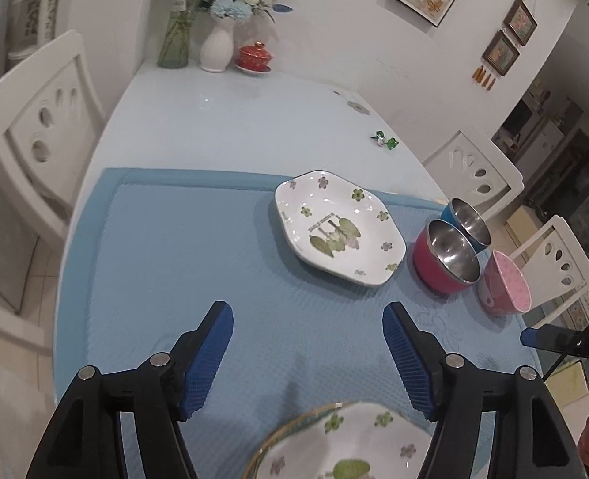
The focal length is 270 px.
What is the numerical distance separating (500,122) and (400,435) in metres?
1.841

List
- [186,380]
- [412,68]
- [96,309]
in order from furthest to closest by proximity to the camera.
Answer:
1. [412,68]
2. [96,309]
3. [186,380]

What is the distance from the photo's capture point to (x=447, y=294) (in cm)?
38.4

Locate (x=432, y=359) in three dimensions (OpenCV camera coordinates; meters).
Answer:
(0.044, 0.039, 0.073)

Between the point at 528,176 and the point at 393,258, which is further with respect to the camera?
the point at 528,176

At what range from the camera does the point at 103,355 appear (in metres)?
0.181

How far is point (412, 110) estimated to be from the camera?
1063 millimetres

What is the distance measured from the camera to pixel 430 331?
0.325 m

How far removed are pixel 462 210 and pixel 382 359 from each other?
36.9 centimetres

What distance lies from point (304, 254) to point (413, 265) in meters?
0.206

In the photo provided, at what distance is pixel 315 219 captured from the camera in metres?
0.375

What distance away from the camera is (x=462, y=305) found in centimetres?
37.8

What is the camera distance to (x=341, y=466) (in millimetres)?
177

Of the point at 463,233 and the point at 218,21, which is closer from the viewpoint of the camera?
the point at 463,233

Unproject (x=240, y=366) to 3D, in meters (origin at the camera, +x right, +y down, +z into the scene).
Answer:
(-0.051, 0.117, 0.227)

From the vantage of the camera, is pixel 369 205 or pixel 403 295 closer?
pixel 403 295

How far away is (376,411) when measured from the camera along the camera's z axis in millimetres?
199

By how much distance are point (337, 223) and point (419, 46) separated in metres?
0.947

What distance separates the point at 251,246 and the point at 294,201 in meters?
0.095

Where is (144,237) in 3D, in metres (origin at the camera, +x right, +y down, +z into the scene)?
(-0.166, -0.002, 0.267)

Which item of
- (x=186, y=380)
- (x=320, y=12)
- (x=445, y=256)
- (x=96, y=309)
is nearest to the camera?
(x=186, y=380)

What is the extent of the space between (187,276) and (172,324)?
0.176 ft

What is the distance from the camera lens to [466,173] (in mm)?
816
